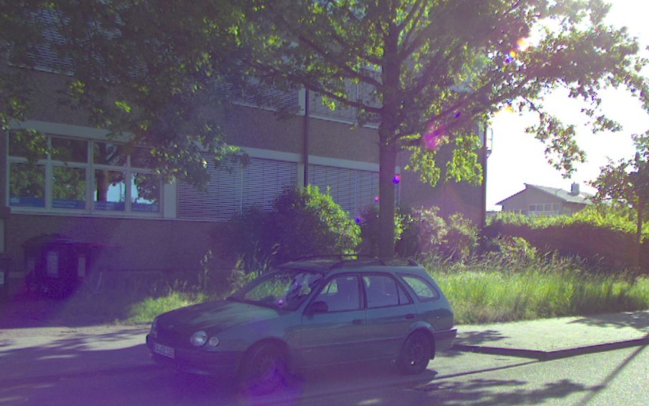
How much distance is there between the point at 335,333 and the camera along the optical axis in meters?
8.22

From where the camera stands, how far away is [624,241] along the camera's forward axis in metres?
28.0

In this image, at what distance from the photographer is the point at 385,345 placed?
28.9 feet

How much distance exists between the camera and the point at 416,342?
364 inches

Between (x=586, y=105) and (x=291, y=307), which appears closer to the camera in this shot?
(x=291, y=307)

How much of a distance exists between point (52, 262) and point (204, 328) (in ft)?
33.3

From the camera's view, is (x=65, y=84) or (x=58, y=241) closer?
(x=65, y=84)

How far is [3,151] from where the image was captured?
1867 centimetres

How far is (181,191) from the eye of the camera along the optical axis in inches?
876

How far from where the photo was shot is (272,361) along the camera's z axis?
7701 mm

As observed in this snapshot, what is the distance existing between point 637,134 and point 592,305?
9300mm

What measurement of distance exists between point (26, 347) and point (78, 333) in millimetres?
1342

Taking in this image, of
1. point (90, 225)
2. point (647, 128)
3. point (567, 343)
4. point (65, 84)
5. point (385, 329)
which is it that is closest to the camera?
point (385, 329)

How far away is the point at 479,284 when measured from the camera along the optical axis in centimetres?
1660

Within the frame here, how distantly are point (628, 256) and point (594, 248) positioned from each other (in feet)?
5.37

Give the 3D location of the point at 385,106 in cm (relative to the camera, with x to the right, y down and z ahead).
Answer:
(143, -216, 1699)

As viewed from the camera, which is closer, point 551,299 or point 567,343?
point 567,343

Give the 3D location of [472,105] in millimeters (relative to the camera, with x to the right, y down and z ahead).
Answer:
(3453, -2164, 16934)

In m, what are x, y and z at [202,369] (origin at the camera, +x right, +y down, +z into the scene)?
(-1.28, 1.68, 7.35)

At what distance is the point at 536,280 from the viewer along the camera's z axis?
17.4m

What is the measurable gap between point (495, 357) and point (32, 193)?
16.9 m

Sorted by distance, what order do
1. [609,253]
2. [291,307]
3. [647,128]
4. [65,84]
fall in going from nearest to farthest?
[291,307] → [65,84] → [647,128] → [609,253]

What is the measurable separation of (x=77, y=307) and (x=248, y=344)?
668 cm
